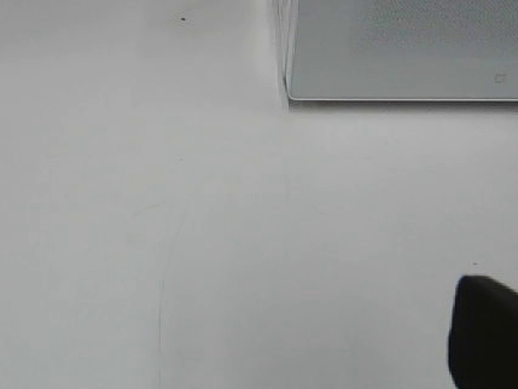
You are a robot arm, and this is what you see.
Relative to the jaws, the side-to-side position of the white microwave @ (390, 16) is 13.5 centimetres right.
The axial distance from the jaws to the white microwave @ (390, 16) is 37.5 centimetres.
